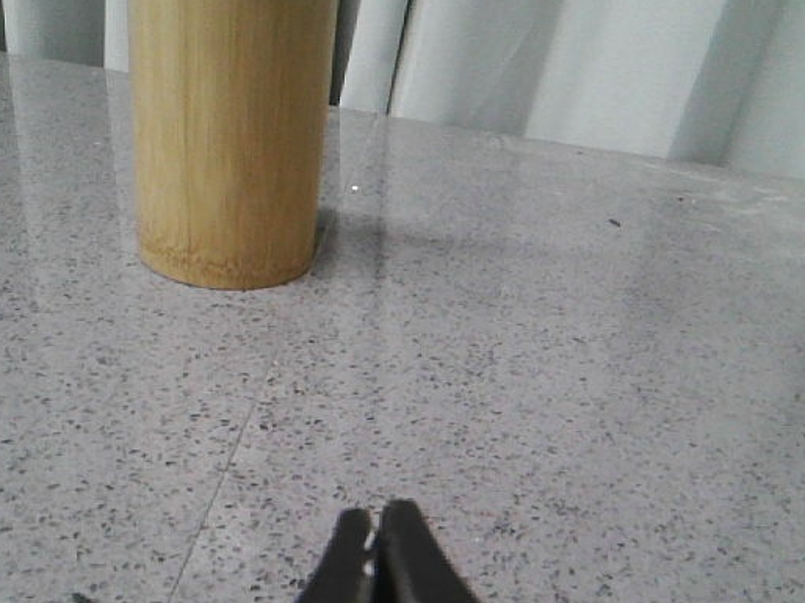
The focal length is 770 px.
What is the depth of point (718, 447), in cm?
27.4
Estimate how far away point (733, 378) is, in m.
0.321
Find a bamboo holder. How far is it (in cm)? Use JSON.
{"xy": [231, 137], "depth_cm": 29.4}
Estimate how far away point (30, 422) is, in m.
0.235
